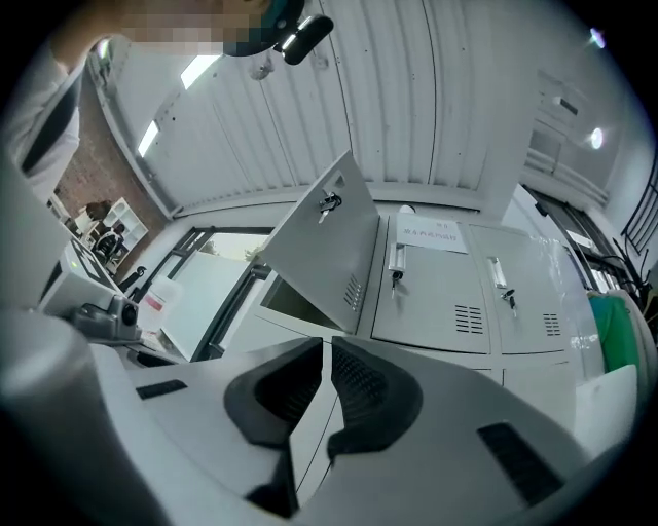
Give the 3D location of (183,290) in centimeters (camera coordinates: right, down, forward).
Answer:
(-199.9, 43.3, 169.0)

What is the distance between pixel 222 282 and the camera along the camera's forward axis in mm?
1604

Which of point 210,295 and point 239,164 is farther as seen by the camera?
point 239,164

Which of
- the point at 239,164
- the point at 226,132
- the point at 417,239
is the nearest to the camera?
the point at 417,239

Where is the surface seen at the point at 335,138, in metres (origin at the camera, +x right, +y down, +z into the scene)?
(0.084, -1.136, 1.236)

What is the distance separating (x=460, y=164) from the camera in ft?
3.295

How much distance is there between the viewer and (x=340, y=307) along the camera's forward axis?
270mm

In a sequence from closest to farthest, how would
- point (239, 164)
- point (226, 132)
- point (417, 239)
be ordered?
point (417, 239) < point (226, 132) < point (239, 164)

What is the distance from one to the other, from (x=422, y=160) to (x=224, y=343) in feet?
7.816

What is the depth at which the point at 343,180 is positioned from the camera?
0.336 m

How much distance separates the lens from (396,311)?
0.988ft

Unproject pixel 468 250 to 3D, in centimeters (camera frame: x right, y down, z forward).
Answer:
(41.1, -2.7, 35.8)

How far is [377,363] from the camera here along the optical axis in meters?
0.069

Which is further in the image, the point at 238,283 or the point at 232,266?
the point at 232,266

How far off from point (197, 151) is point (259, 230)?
1610mm

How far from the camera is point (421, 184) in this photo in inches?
51.08

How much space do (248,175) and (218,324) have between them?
1.855m

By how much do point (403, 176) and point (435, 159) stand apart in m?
0.336

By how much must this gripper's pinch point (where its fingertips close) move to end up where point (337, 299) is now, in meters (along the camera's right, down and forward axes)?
(0.026, 0.017, 0.158)

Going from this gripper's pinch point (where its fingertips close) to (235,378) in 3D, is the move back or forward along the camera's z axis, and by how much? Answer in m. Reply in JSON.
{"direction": "back", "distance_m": 0.057}

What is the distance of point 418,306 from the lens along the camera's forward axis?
11.69 inches

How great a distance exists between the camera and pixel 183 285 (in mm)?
1766

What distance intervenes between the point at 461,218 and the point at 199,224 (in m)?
4.325

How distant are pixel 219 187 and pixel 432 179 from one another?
297.3 centimetres

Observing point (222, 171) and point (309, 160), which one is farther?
point (222, 171)

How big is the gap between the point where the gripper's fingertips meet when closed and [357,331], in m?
0.229

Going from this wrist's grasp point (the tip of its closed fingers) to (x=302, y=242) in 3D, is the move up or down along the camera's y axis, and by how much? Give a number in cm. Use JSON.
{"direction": "up", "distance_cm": 7.6}
